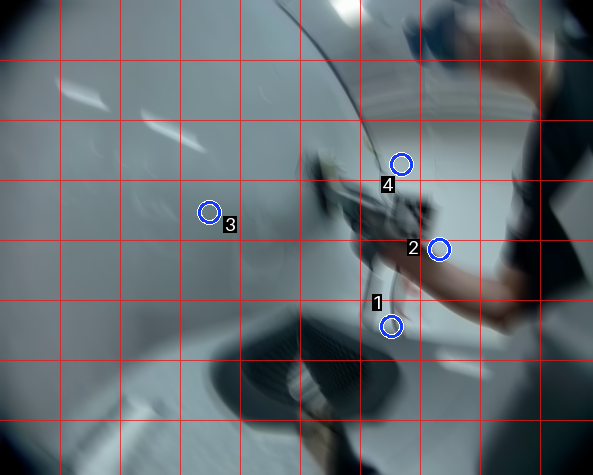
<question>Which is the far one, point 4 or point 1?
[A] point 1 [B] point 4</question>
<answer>[B] point 4</answer>
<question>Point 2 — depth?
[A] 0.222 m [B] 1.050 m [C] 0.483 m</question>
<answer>[B] 1.050 m</answer>
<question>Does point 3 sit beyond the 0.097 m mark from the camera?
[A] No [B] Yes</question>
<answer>[B] Yes</answer>
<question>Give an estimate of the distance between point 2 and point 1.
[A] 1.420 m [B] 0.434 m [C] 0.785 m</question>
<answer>[C] 0.785 m</answer>
